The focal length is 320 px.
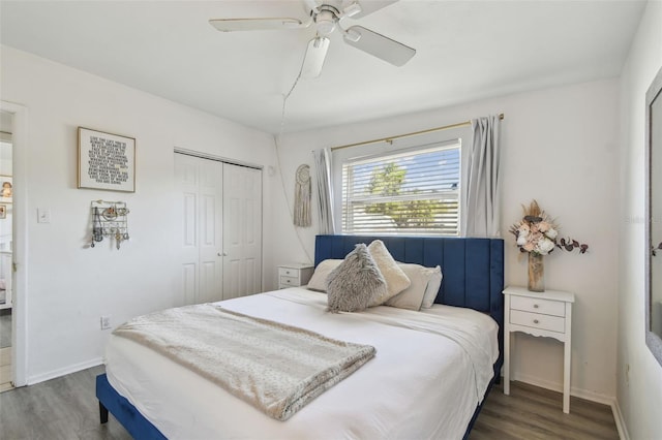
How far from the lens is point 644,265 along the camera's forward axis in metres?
1.62

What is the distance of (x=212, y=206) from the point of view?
3.84 meters

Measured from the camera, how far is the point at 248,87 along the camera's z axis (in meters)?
2.92

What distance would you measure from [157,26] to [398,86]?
188 centimetres

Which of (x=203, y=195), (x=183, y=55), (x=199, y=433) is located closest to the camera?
(x=199, y=433)

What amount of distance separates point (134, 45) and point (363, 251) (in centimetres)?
230

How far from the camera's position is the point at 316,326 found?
2070 mm

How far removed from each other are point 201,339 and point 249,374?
0.57 metres

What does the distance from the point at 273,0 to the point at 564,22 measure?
1715mm

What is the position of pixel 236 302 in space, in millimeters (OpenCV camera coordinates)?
(-795, 691, 2684)

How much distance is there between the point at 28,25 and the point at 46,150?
0.91 m

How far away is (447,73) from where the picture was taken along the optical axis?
101 inches

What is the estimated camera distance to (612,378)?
96.2 inches

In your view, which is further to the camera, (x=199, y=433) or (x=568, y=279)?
(x=568, y=279)

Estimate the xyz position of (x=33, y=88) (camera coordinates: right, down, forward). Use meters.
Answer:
(-2.33, -1.03, 2.50)

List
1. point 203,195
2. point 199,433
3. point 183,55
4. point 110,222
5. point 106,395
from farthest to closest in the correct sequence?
1. point 203,195
2. point 110,222
3. point 183,55
4. point 106,395
5. point 199,433

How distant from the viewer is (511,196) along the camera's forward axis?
9.39 feet

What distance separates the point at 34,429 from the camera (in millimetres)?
1988

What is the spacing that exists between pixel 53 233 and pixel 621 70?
4.60 metres

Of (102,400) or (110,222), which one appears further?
(110,222)

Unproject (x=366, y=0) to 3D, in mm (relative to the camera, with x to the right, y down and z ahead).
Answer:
(165, -1016, 1477)

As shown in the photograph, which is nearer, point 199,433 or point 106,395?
point 199,433

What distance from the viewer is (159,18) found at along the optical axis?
197 cm
